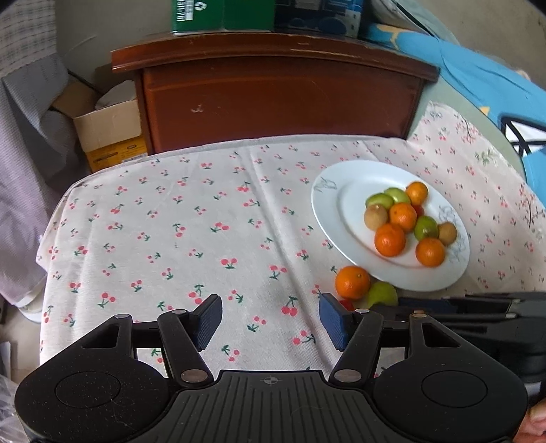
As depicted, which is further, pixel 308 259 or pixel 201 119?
pixel 201 119

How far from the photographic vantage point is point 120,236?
0.241 m

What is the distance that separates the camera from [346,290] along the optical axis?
0.201 metres

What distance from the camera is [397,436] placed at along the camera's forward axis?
0.036 meters

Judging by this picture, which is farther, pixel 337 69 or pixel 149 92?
pixel 337 69

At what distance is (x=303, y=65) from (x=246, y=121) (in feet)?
0.365

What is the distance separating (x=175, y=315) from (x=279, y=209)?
0.659 feet

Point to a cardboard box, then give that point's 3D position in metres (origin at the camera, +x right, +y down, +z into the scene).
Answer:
(106,134), at (-0.291, -0.157, 0.376)

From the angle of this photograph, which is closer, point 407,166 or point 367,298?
point 367,298

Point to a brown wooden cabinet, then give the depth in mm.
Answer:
[271, 96], 323 mm

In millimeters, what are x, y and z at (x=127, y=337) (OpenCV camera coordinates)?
(-48, 38, 70)

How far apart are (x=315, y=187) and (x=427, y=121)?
0.294m

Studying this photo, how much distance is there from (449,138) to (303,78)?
0.267 meters

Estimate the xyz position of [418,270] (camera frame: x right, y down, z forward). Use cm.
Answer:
(14.6, 4.7, 22.9)

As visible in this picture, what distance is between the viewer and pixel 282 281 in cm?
22.2

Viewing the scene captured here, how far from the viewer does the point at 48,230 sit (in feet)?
0.937

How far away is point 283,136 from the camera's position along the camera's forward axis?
1.224ft

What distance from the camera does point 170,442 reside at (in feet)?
0.112

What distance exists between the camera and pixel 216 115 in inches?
12.57

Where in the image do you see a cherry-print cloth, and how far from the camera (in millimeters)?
[187, 233], 252 millimeters
